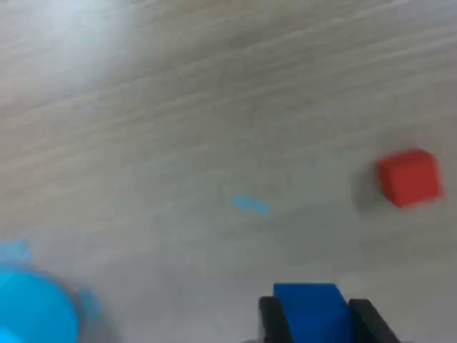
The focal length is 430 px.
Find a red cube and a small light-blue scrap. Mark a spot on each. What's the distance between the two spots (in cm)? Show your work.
Red cube: pixel (408, 173), depth ≈ 23.9 cm
Small light-blue scrap: pixel (241, 201), depth ≈ 27.0 cm
Gap in the image plane ≈ 9.1 cm
Depth gap = 27.0 − 23.9 = 3.1 cm
Total distance = √(gap in the image plane² + depth gap²) = √(9.1² + 3.1²) = 9.6 cm
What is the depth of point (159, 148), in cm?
25.8
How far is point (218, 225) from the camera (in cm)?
27.5
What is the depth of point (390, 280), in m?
0.289
